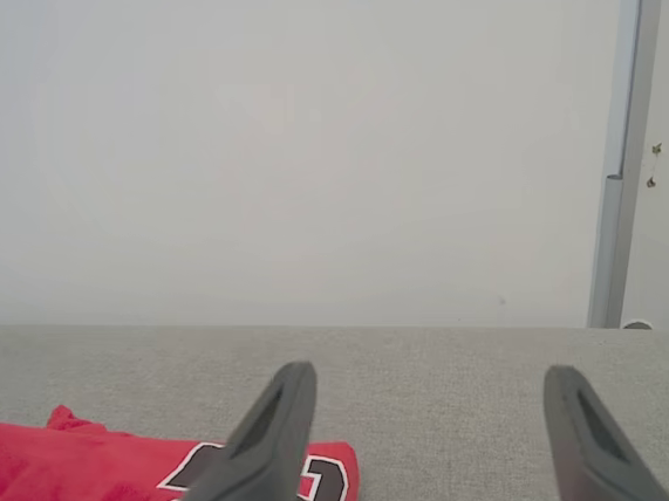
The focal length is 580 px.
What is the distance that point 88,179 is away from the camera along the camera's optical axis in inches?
27.22

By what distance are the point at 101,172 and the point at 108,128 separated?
5.2 cm

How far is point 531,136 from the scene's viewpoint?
0.59 m

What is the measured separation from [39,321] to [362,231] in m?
0.42

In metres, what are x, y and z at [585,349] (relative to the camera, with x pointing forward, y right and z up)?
(0.439, 0.201, -0.080)

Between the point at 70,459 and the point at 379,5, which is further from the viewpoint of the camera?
the point at 379,5

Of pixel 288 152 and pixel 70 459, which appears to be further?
pixel 288 152

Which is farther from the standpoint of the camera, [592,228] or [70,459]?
[592,228]

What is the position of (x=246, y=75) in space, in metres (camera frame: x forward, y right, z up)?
(0.624, -0.089, 0.180)

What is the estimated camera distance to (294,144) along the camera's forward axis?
0.64 metres

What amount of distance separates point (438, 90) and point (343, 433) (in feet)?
1.25

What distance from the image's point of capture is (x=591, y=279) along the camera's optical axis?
0.64 m

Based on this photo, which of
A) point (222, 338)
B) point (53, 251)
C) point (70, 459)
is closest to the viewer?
point (70, 459)

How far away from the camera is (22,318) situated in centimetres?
76.6

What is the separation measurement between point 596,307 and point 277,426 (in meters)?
0.65

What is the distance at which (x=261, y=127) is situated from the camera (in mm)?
640

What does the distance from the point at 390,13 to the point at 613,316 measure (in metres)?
0.43

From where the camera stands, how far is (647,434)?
0.33 meters

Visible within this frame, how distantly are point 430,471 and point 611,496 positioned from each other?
266mm

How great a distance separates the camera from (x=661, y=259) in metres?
0.63

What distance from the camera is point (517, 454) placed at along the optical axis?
1.060 feet

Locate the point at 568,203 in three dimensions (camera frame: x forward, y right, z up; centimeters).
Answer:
(61.0, 25.7, 5.2)

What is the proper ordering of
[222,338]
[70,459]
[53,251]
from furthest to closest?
1. [53,251]
2. [222,338]
3. [70,459]
